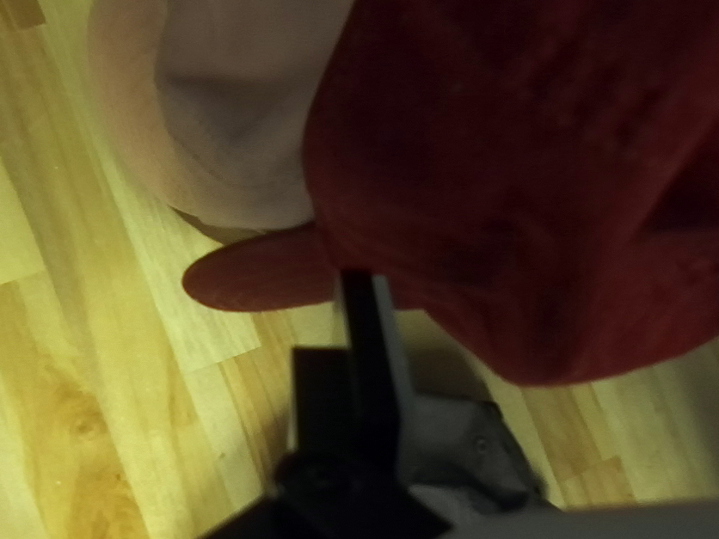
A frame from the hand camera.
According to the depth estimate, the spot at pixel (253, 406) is 0.467 m from the camera.
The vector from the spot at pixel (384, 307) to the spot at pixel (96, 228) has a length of 0.355 m.
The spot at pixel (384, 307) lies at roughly 0.130 m from the camera.
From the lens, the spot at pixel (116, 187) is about 0.466 m away.
